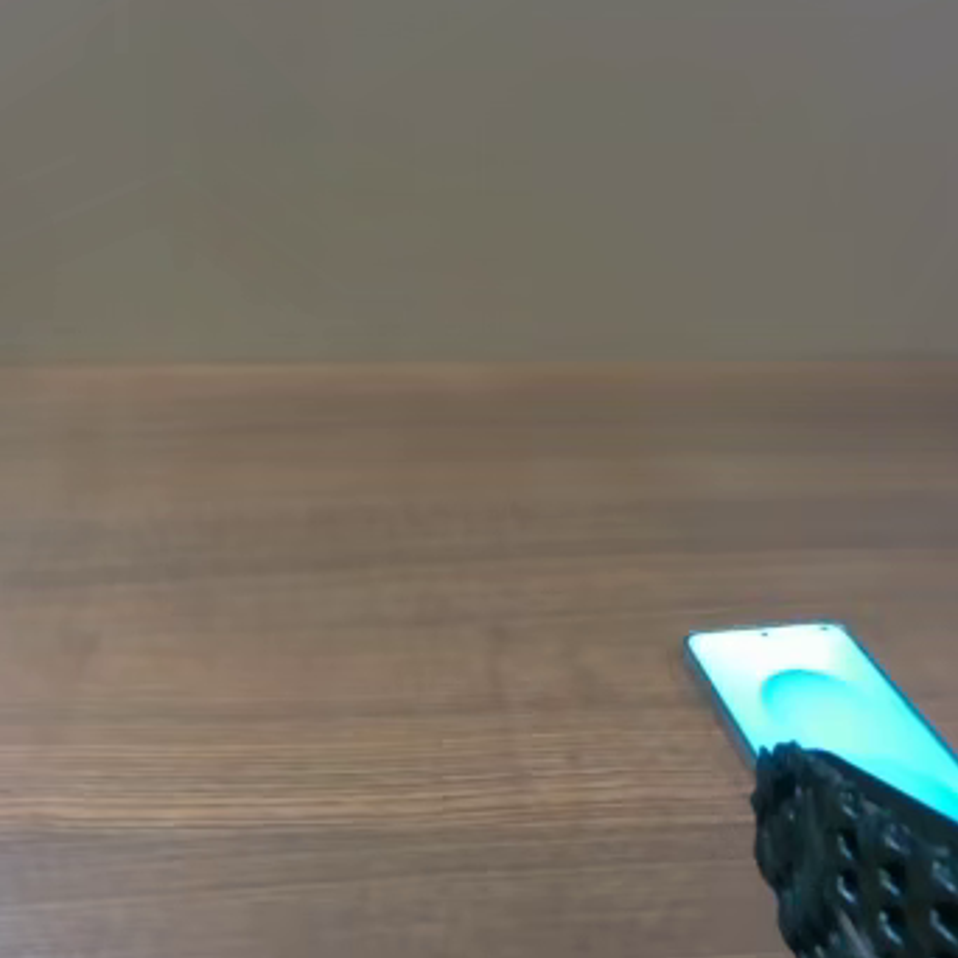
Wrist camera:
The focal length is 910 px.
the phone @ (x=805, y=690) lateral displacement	17.2 centimetres to the right
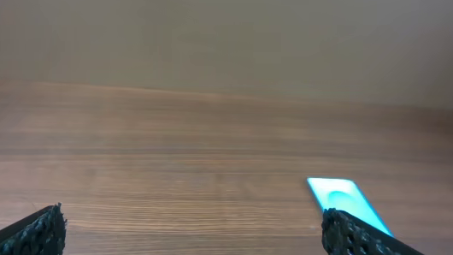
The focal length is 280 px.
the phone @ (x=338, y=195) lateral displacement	18.7 centimetres to the right
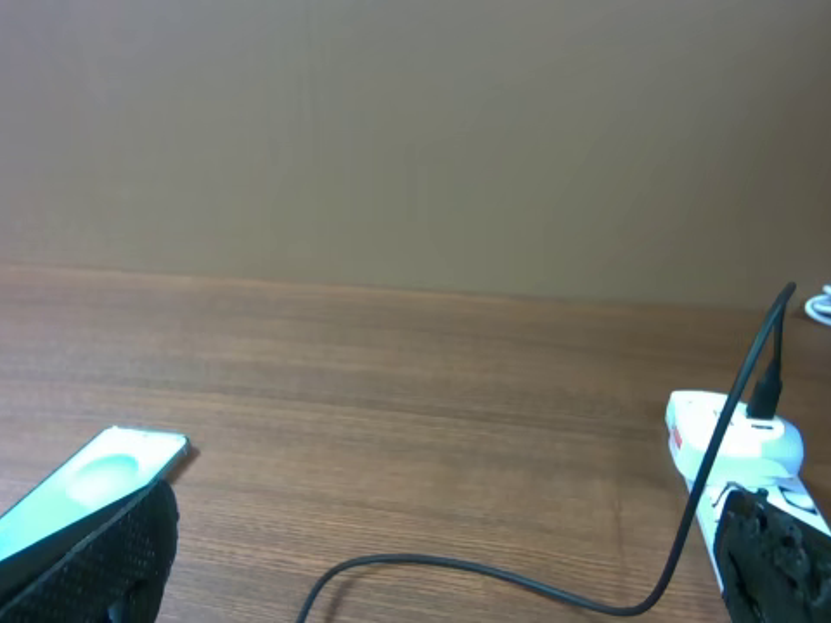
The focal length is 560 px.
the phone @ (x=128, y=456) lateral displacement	21.3 centimetres to the left
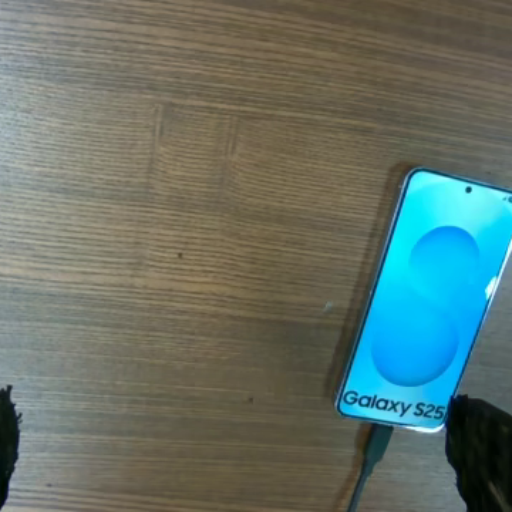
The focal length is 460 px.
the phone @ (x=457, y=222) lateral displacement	11.5 centimetres to the right
